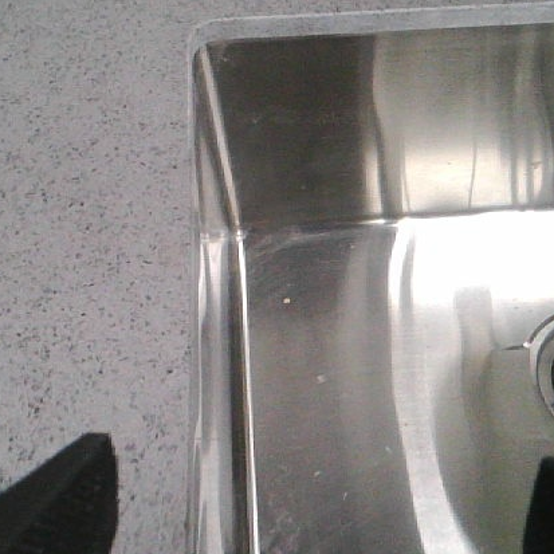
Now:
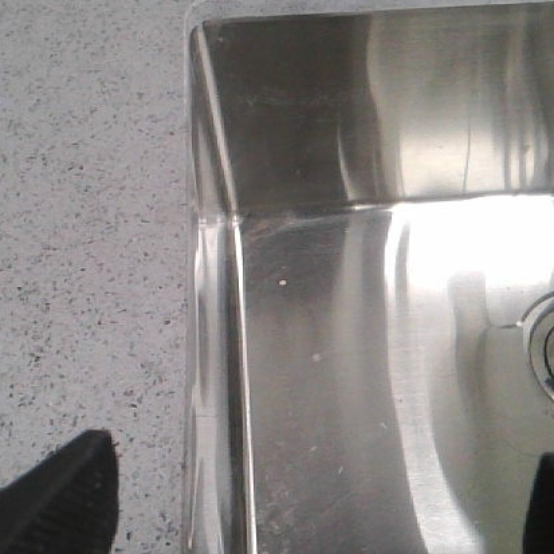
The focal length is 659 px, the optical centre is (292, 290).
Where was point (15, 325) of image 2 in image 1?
[15, 373]
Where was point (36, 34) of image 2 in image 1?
[35, 58]
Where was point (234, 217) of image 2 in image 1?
[237, 232]
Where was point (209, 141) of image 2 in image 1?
[213, 159]
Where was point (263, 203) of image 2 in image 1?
[267, 218]
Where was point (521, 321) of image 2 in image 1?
[528, 342]
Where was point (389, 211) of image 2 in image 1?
[394, 226]
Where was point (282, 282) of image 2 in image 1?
[286, 300]
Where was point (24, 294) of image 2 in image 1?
[24, 340]
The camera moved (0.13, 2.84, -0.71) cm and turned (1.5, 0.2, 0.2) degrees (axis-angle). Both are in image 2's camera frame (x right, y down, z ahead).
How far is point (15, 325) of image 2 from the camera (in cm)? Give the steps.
Same point in image 1: (15, 373)
Lens distortion: small
Without the rotation = (15, 373) rotated by (-1.5, -0.2, -0.2) degrees = (12, 392)
Disparity in y = 392 - 325 = 67 px
Pixels from centre = 392 - 290 = 102 px
Depth = (focal length * move down - pixels from centre * move ahead) / disparity = (659 * 2.84 - 102 * (-0.71)) / 67 = (1871.56 - (-72.42)) / 67 = 1943.98 / 67 = 29.0 cm
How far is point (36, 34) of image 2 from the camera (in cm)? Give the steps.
Same point in image 1: (35, 58)
Lens distortion: small
Without the rotation = (35, 58) rotated by (-1.5, -0.2, -0.2) degrees = (34, 78)
Disparity in y = 78 - 34 = 44 px
Pixels from centre = 78 - 290 = -212 px
Depth = (focal length * move down - pixels from centre * move ahead) / disparity = (659 * 2.84 - (-212) * (-0.71)) / 44 = (1871.56 - 150.52) / 44 = 1721.04 / 44 = 39.1 cm
